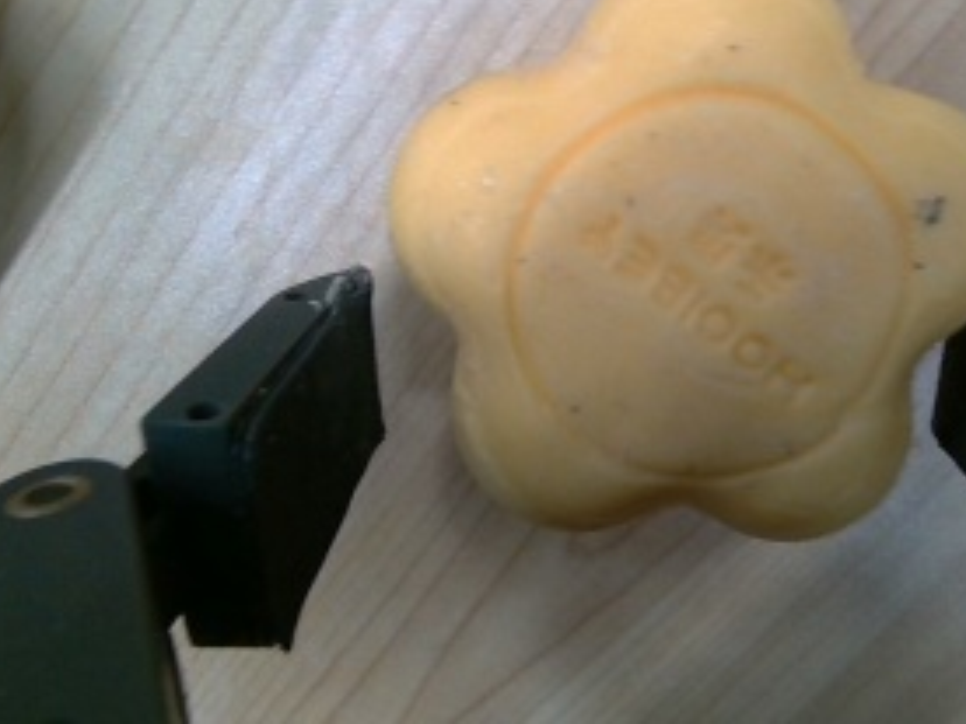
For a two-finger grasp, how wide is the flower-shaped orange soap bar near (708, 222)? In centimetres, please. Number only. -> 5.3
